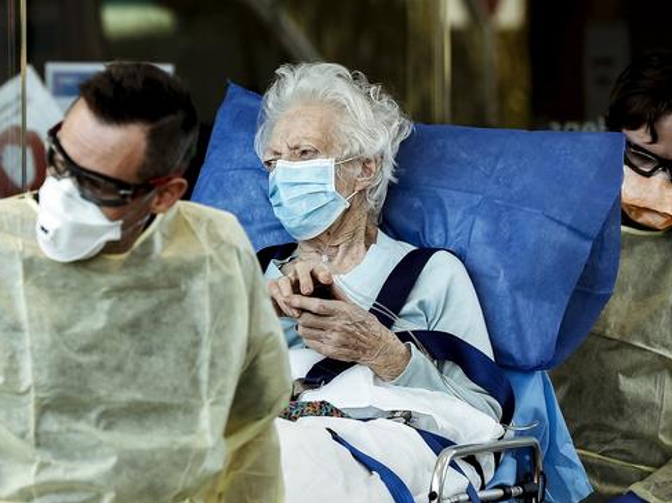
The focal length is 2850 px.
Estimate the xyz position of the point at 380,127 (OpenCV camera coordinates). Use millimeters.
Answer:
(112, -316, 7251)

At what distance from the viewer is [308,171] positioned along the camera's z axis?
693 cm

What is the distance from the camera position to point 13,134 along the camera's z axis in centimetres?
704

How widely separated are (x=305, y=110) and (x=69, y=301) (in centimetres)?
260

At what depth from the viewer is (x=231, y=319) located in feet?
15.9

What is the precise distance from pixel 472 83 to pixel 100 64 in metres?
1.58

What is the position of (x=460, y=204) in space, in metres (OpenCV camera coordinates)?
(0.32, -0.12, 7.27)

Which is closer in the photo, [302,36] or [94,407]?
[94,407]

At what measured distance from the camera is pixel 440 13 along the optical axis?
10835 mm

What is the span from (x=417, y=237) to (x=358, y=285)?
430 mm

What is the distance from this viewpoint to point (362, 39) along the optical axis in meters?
10.7

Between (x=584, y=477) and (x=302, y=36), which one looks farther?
(x=302, y=36)

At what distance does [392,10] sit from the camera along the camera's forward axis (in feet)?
35.3

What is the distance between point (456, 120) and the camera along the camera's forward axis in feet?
35.8

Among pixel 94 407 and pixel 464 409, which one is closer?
pixel 94 407

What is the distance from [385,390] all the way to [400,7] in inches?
174

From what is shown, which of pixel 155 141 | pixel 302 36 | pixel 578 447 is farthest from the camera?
pixel 302 36

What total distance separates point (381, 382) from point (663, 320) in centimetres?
105

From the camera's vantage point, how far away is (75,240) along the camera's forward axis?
4480 mm

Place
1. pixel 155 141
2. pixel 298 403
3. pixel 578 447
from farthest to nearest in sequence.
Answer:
pixel 578 447 > pixel 298 403 > pixel 155 141

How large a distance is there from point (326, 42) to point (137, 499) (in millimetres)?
6110

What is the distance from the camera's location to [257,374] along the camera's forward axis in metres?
5.03

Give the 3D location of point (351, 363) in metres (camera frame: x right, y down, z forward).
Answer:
(0.04, 0.26, 6.64)
